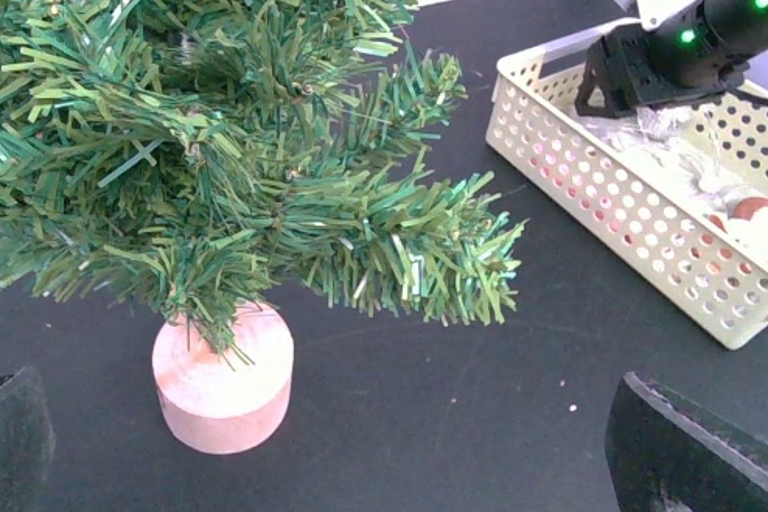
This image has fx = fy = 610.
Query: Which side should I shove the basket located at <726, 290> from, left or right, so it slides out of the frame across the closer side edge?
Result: left
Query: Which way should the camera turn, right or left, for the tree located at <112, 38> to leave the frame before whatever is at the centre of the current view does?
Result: right
